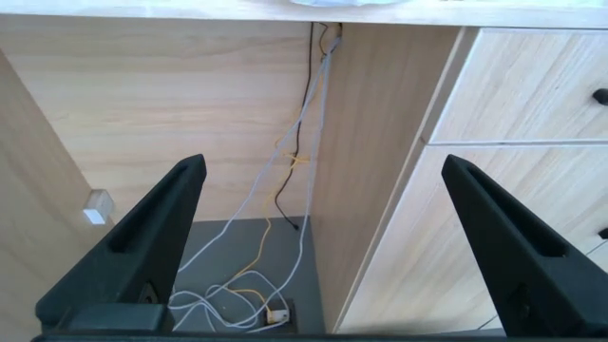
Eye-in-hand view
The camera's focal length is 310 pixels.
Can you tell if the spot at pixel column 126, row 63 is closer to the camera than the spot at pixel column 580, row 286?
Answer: No
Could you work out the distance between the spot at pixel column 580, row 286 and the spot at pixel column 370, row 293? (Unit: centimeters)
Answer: 59
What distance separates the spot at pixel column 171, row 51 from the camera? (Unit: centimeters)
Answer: 70
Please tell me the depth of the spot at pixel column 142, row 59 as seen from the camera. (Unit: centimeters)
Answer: 71
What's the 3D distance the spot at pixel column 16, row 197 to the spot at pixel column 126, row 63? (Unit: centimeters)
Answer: 38
